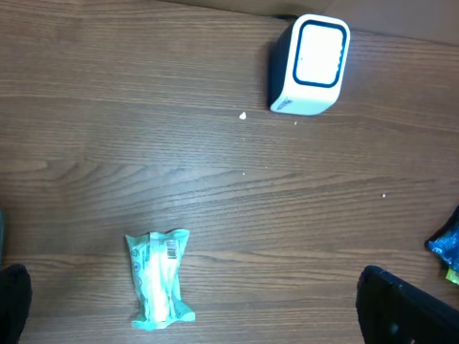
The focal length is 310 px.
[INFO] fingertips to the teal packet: 316 mm.
